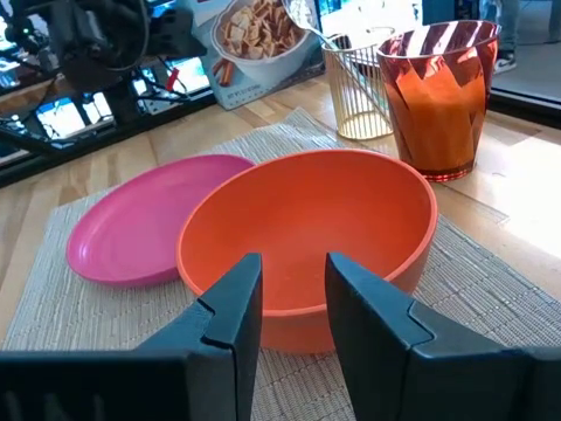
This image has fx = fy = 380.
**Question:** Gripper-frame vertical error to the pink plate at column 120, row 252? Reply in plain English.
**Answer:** In the end effector's frame, the vertical correction needed to align with the pink plate at column 120, row 252 is 4.4 inches down.

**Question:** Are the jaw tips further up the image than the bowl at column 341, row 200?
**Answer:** No.

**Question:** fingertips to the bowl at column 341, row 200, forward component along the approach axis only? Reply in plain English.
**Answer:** Counting only the direction the gripper points, the bowl at column 341, row 200 is ahead of the jaw tips by 6.7 inches.

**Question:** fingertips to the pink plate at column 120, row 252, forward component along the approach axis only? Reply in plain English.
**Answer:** Counting only the direction the gripper points, the pink plate at column 120, row 252 is ahead of the jaw tips by 9.4 inches.

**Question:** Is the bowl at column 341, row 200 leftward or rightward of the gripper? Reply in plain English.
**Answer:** To line up with the bowl at column 341, row 200, the gripper must shift right.

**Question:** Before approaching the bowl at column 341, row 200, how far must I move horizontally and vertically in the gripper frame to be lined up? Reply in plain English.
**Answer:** The in-plane displacement from the gripper axis to the bowl at column 341, row 200 amounts to 1.7 inches right and 1.4 inches down.

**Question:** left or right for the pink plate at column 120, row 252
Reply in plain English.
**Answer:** Aligning the TCP with the pink plate at column 120, row 252 requires a shift to the left.

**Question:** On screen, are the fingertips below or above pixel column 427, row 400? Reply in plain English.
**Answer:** The fingertips appear above pixel column 427, row 400 in the image.

